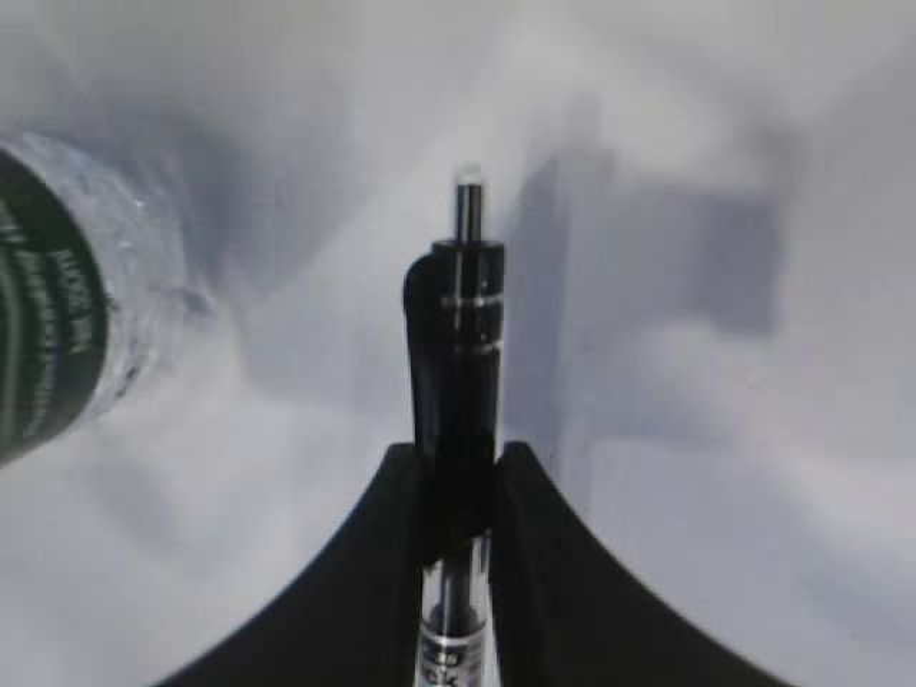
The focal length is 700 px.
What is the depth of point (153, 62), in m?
0.140
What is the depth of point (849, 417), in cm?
13.7
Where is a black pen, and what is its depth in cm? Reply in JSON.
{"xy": [461, 351], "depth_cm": 10.4}
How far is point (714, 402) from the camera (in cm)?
14.0
